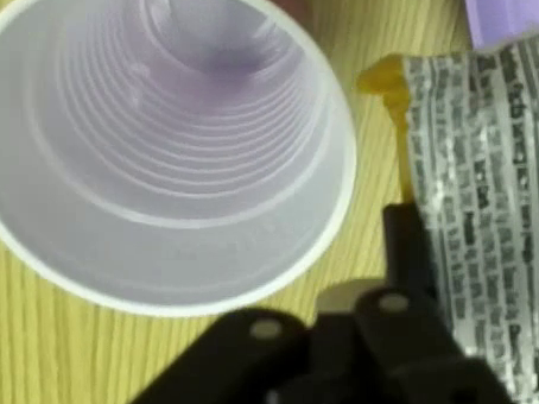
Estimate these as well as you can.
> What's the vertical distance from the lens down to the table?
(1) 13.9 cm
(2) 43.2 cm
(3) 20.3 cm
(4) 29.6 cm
(4) 29.6 cm
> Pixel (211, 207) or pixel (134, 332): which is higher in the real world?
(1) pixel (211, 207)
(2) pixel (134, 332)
(1) pixel (211, 207)
